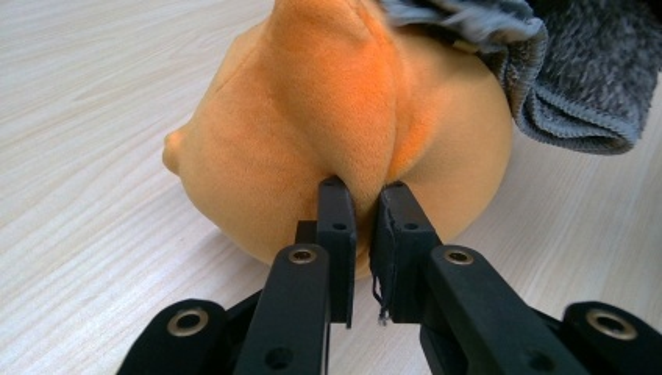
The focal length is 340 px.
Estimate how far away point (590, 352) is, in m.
0.052
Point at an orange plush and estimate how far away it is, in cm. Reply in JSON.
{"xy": [344, 97], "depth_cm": 10.8}
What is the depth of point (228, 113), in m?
0.119
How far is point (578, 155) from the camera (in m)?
0.251
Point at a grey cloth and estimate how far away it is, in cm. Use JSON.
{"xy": [570, 52], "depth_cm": 13.3}
